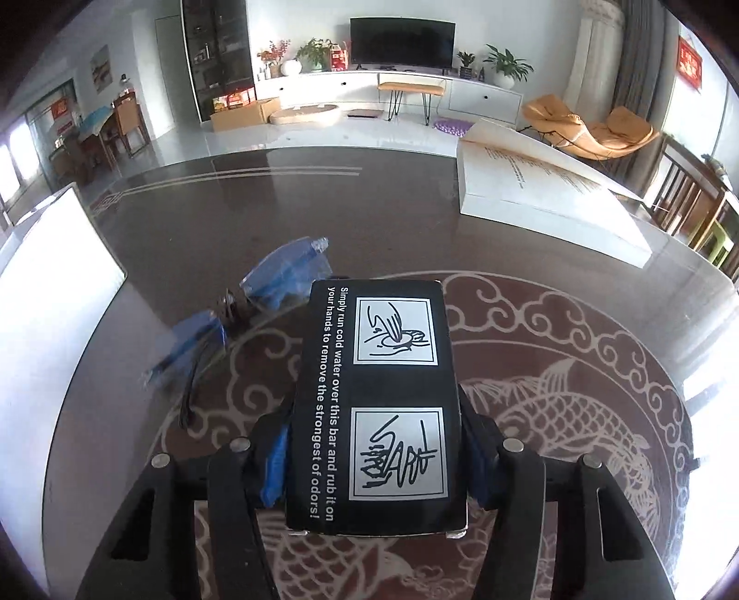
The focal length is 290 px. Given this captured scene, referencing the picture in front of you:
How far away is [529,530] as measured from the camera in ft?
0.14

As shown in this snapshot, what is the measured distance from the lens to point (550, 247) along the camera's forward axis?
0.646 ft

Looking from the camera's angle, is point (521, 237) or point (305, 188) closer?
point (521, 237)

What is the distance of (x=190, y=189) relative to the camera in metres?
0.26

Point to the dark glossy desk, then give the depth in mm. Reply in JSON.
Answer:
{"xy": [277, 208], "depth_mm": 219}

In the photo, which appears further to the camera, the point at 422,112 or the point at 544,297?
the point at 422,112

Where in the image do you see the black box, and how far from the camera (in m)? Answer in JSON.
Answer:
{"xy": [377, 406], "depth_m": 0.094}

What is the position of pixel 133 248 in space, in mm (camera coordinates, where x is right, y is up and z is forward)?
(-239, 70, 203)

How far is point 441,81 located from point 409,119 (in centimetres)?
46.0

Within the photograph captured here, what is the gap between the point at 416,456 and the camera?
0.08m

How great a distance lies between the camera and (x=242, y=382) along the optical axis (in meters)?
0.13

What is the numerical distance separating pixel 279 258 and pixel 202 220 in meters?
0.14

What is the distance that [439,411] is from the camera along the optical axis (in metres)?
0.09

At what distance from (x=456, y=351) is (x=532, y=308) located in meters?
0.06

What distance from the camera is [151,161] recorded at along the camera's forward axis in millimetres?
1902

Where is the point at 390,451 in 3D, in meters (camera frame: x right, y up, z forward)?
(0.005, -0.043, 0.085)

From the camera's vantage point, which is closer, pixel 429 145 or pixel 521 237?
pixel 521 237

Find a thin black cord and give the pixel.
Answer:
[190, 393]

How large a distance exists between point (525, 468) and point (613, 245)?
25.1 centimetres

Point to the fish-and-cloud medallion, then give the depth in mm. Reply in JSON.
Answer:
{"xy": [578, 416], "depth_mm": 119}

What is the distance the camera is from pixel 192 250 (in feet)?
0.63
